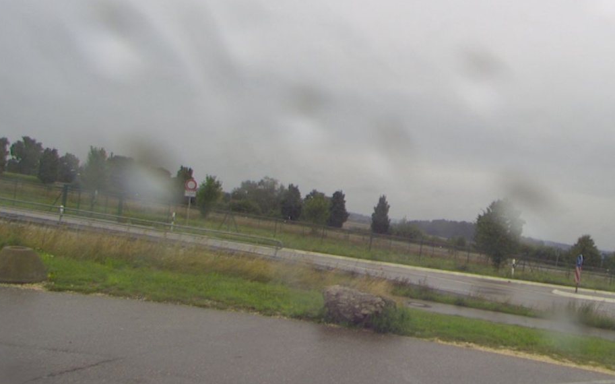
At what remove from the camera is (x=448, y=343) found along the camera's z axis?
26.6 feet

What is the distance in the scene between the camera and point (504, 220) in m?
41.8

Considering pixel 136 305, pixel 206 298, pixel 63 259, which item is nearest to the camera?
pixel 136 305

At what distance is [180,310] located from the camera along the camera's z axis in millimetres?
8777

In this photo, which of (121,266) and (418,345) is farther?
(121,266)

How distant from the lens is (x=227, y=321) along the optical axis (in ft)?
27.3

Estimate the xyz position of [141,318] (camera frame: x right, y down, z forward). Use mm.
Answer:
(-1869, 1419, 7979)

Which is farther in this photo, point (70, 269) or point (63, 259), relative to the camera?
point (63, 259)

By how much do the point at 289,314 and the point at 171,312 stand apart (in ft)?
5.07

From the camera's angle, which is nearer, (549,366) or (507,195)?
(549,366)

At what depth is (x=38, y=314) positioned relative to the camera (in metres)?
7.55

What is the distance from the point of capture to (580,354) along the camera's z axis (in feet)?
27.2

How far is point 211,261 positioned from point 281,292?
2.93 metres

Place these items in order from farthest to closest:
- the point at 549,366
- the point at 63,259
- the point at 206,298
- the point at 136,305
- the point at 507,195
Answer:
the point at 507,195 > the point at 63,259 > the point at 206,298 > the point at 136,305 > the point at 549,366

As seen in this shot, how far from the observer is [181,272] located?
11.9 m

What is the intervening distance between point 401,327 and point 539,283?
31218mm

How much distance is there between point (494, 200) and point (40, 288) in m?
36.1

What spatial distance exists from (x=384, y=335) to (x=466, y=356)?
126 centimetres

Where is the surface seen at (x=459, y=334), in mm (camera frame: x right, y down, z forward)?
(2071, 1872, 8784)

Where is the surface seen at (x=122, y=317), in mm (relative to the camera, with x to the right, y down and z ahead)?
(-2053, 1384, 7903)

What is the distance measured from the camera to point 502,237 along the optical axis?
4090cm

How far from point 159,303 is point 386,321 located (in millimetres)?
3001

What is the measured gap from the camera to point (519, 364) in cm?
731
